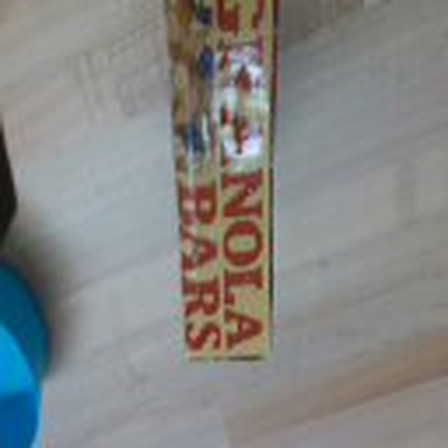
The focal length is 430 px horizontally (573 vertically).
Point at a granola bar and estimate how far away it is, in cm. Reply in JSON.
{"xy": [222, 194], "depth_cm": 14.0}
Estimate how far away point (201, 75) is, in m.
0.128
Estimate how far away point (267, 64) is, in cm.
12.8
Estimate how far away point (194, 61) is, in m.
0.127
